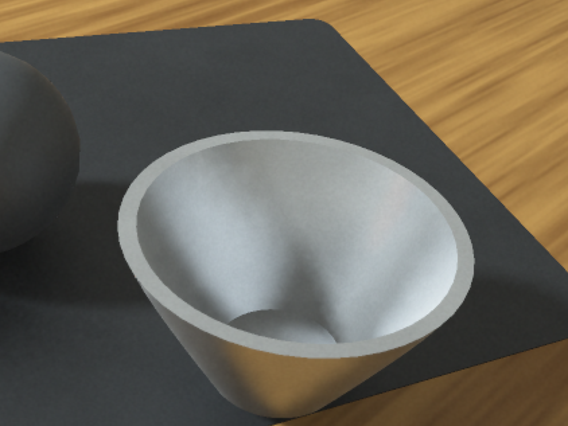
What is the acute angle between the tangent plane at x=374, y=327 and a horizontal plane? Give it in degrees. 62°
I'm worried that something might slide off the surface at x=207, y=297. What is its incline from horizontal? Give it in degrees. 61°
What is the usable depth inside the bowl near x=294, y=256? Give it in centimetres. 4 centimetres
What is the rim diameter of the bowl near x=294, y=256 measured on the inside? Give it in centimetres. 8 centimetres
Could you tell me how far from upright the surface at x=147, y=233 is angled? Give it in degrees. 25°
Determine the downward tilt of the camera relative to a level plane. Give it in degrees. 37°
